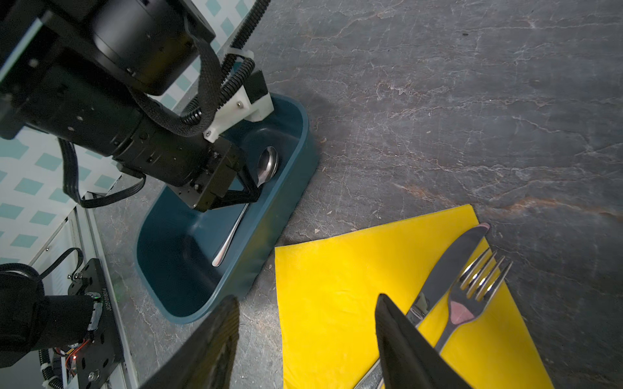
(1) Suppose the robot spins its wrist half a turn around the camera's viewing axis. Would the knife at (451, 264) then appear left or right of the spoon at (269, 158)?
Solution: Left.
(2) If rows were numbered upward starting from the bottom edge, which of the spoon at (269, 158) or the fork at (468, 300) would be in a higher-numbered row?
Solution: The spoon.
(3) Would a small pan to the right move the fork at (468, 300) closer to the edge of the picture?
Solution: No.
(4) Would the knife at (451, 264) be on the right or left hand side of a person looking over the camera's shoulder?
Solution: Right.
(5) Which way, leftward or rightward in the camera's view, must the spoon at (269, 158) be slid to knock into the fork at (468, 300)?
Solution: Rightward.
